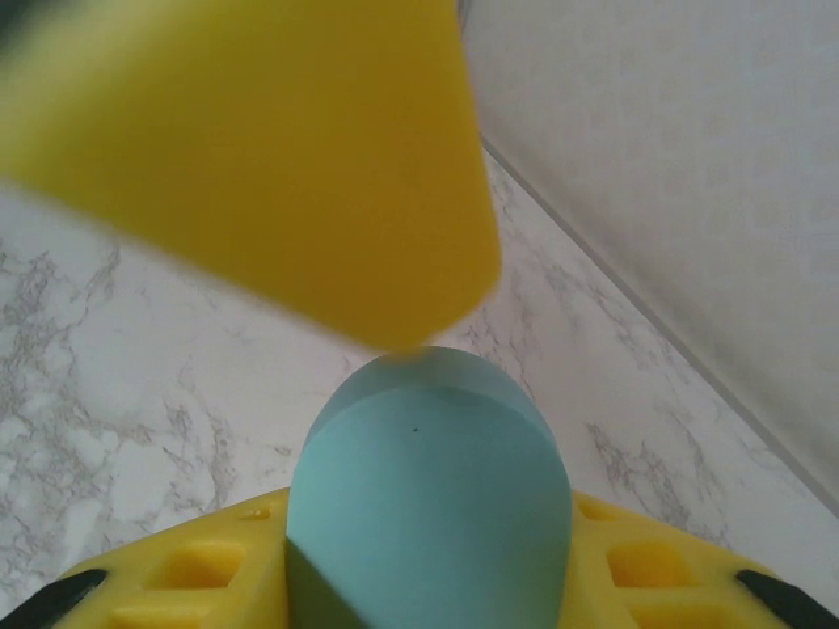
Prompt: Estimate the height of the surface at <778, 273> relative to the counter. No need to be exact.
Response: It's 12 cm up.

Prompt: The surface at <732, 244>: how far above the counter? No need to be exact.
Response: It's 11 cm up.

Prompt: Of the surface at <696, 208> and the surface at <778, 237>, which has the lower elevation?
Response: The surface at <696, 208> is lower.

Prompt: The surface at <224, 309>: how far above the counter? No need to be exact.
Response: Its height is 0 cm.

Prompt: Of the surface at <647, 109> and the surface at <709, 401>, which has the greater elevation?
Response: It's the surface at <647, 109>.

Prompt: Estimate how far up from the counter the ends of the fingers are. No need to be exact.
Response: The tips are 29 cm up.

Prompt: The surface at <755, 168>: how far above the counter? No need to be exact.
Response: Its height is 18 cm.

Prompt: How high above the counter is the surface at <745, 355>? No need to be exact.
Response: It's 3 cm up.

